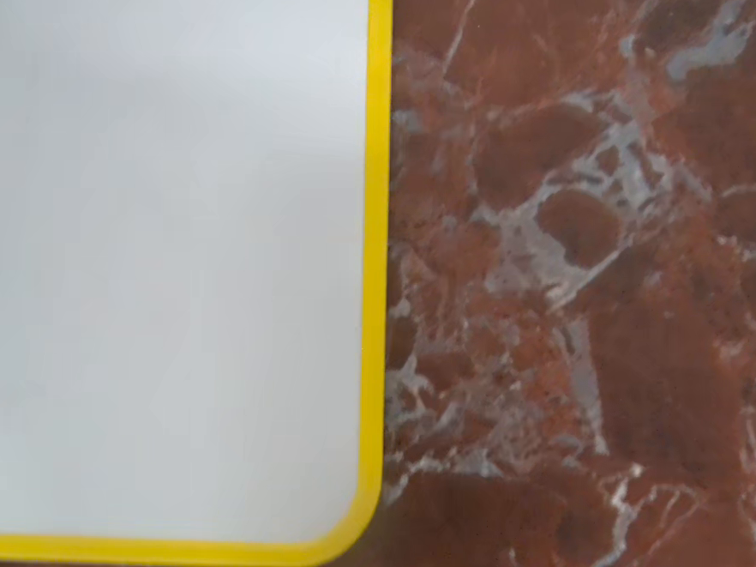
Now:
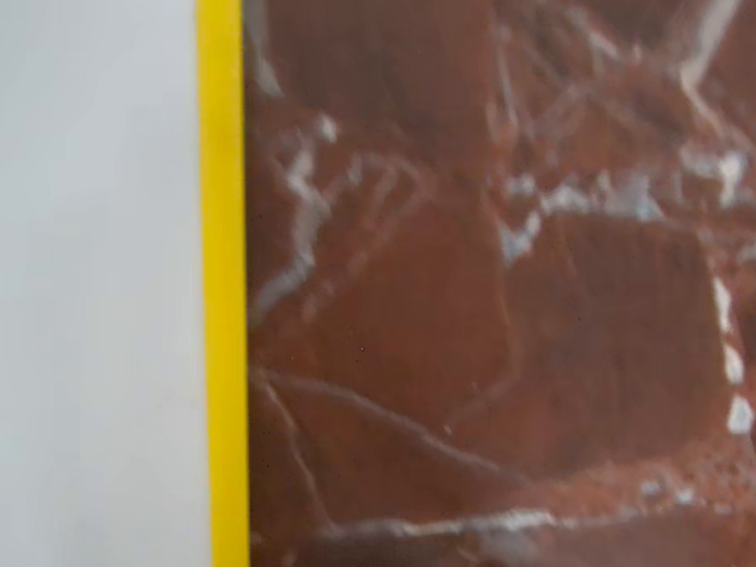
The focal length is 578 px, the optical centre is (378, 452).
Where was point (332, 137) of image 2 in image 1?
[638, 475]
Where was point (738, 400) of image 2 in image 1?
out of view
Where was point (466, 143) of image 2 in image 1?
[726, 474]
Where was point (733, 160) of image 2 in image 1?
out of view
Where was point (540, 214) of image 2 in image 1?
out of view
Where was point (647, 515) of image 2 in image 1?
out of view
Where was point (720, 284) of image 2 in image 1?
out of view
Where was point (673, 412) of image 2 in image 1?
out of view
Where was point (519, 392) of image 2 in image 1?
out of view
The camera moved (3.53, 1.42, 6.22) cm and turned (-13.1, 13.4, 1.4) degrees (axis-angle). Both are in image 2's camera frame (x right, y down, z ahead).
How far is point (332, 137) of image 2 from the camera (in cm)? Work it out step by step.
Match in image 1: (638, 475)
Lens distortion: small, but non-square pixels can throw off triangulation
Depth by eye ≈ 8.5 cm
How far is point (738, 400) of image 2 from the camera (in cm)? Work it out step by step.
Match in image 1: out of view, so can't triangulate
Depth by eye ≈ 10.8 cm
